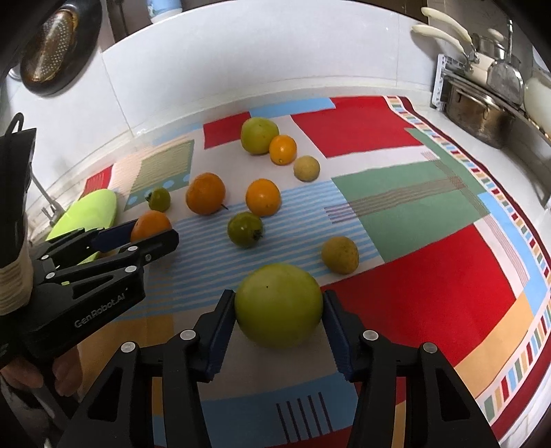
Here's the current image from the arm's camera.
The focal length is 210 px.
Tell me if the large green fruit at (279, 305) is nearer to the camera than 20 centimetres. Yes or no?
Yes.

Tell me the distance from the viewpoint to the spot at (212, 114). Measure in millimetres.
About 331 millimetres from the camera.

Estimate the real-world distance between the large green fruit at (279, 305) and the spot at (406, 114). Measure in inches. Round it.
Around 18 inches, point to point.

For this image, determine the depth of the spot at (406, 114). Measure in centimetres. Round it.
Around 32 centimetres.

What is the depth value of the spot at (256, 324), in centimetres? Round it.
The depth is 9 centimetres.

